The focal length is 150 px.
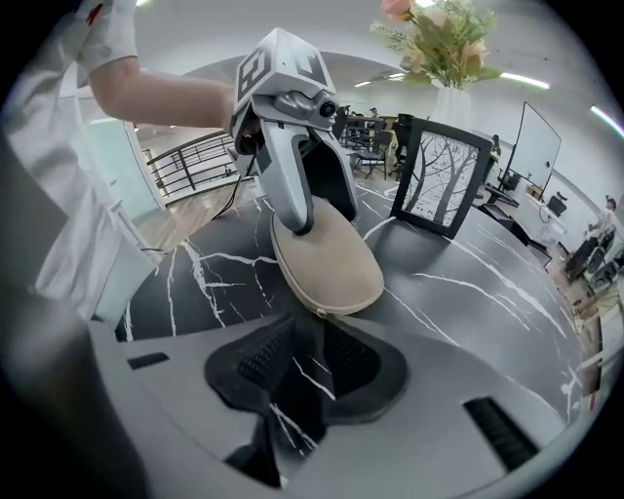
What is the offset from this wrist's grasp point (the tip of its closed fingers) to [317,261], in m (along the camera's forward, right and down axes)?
(0.005, 0.011, -0.041)

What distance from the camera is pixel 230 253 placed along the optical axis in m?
0.187

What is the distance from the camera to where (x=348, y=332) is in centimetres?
7.6

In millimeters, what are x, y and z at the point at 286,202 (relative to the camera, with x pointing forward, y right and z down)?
(105, -19, -32)

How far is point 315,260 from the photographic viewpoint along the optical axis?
112 mm

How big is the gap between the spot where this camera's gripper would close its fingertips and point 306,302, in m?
0.011

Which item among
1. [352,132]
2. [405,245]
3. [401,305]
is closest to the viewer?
[401,305]

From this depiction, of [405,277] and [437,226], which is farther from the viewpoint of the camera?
[437,226]

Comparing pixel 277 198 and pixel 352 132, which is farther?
pixel 352 132

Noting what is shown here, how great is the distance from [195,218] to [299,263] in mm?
2430

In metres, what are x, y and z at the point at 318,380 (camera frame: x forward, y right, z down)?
(0.087, 0.005, 0.102)

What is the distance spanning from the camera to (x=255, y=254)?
0.602 ft

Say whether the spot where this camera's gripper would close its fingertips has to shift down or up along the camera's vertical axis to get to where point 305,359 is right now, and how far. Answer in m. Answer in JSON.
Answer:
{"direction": "down", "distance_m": 0.037}

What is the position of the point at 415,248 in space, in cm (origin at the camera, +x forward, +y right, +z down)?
(17.6, 14.1, 0.4)

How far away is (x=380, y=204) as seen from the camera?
0.259 m

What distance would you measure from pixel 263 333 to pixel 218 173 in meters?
3.432

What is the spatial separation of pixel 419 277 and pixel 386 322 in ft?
0.232

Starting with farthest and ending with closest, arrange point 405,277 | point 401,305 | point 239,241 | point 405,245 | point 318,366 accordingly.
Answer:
point 239,241 → point 405,245 → point 405,277 → point 401,305 → point 318,366

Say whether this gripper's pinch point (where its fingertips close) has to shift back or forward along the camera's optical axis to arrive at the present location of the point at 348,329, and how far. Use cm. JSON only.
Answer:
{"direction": "back", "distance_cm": 2.7}

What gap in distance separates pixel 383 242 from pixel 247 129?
0.203 meters

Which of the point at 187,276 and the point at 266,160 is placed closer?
the point at 266,160

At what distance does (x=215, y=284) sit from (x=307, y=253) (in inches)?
4.80

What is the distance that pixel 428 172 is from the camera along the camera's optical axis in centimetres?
16.4

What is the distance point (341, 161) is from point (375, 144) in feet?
9.771

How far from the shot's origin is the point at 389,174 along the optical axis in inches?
95.42

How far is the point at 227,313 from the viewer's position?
0.420 feet

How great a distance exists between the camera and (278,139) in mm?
100
